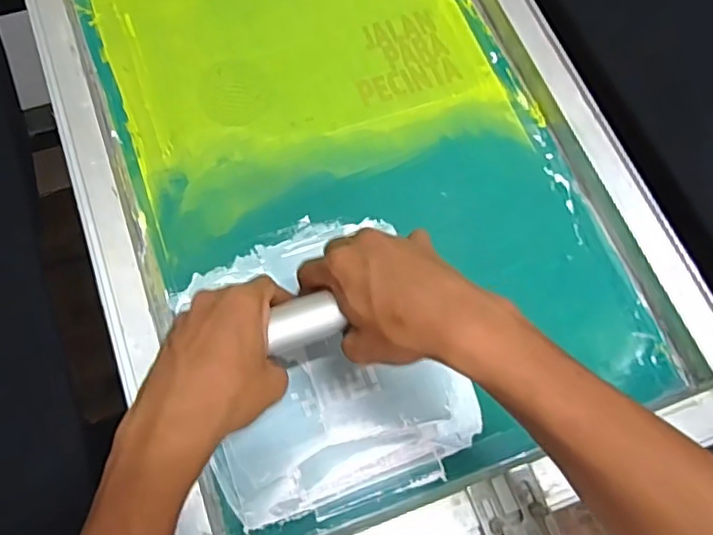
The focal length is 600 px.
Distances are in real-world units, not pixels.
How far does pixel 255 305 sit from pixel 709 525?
0.805 feet

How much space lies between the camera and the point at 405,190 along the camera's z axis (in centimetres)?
55.4

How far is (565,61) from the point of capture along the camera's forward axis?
58.2 centimetres

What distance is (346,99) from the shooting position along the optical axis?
561 mm

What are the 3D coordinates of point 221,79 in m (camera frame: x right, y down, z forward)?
(-0.130, -0.180, 0.551)

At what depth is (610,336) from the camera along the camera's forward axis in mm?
540

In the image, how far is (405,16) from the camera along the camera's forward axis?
602mm

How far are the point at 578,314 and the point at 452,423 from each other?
5.81 inches

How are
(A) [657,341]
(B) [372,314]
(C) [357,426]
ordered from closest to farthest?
(B) [372,314] → (C) [357,426] → (A) [657,341]

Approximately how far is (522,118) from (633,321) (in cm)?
20.5

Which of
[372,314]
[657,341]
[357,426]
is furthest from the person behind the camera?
[657,341]

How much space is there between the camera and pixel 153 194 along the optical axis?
1.667 ft

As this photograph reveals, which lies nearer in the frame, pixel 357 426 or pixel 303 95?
pixel 357 426

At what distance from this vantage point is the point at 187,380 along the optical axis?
1.019ft

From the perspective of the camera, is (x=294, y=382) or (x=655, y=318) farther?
(x=655, y=318)

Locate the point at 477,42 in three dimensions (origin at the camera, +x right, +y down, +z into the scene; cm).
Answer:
(11.7, -22.6, 60.5)

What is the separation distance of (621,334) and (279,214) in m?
0.305

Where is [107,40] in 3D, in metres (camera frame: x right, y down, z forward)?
(-0.244, -0.223, 0.547)

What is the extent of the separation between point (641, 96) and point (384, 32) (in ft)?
0.827

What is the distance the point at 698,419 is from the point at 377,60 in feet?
1.335

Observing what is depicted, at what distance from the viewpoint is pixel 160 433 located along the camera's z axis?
0.948 feet

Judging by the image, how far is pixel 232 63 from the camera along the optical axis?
55.7 centimetres

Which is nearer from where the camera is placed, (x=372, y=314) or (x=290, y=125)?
(x=372, y=314)
